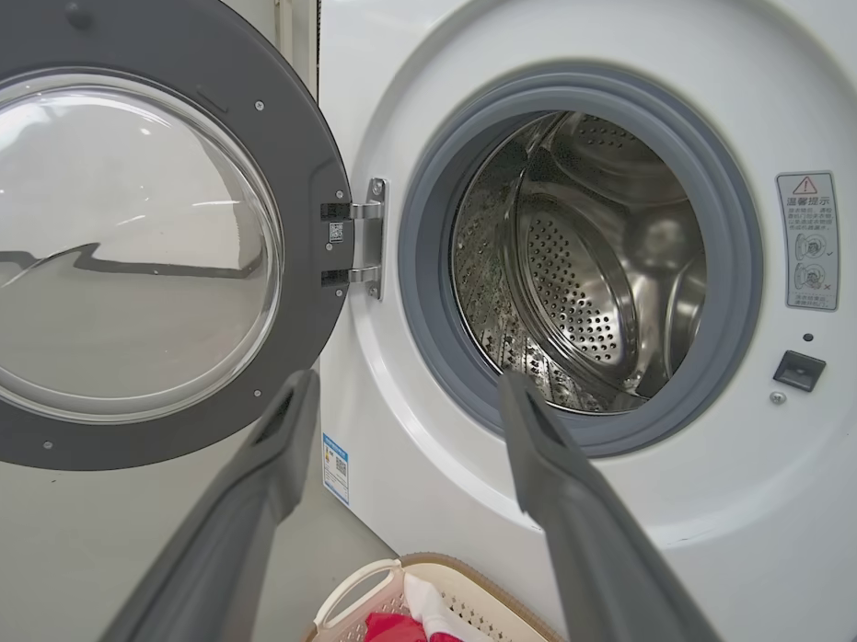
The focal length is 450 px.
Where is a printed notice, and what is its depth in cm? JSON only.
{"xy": [805, 188], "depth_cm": 25.4}
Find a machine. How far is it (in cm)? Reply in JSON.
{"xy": [621, 189], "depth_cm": 62.4}
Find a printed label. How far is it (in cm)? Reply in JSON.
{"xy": [335, 459], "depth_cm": 69.2}
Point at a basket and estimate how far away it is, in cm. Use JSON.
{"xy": [479, 599], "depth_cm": 47.4}
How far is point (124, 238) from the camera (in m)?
0.37
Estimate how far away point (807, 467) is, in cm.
27.6
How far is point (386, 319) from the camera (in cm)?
55.3
